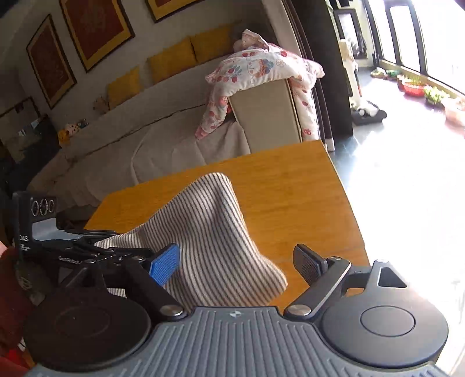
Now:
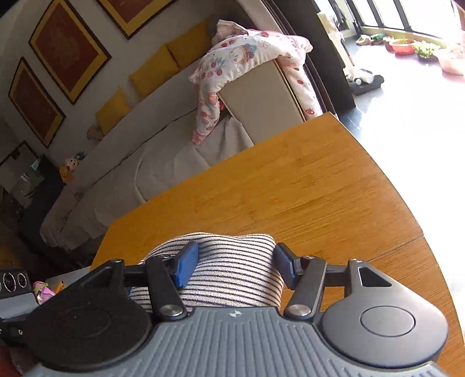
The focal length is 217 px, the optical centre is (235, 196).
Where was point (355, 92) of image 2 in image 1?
[355, 122]
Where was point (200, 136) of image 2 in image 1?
[203, 132]
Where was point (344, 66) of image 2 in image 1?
[352, 95]
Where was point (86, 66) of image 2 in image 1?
[109, 39]
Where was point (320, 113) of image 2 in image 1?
[317, 136]
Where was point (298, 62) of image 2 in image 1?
[307, 85]
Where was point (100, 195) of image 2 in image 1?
[95, 166]
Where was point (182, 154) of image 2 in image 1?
[183, 145]
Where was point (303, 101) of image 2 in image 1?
[304, 122]
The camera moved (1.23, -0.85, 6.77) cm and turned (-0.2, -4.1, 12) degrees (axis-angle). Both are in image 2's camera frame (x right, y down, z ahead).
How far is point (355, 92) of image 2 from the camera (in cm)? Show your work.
Same point in image 1: (355, 122)
Lens distortion: too large to triangulate
Estimated depth ~ 127.5 cm
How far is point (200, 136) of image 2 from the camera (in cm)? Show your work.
Same point in image 1: (203, 132)
Lens distortion: small
With the camera's turn undone = (203, 132) rotated by (0.2, 4.1, -12) degrees = (206, 138)
Parallax in x = 206 - 200 = 6 px, too small to triangulate
Estimated depth ~ 82.5 cm
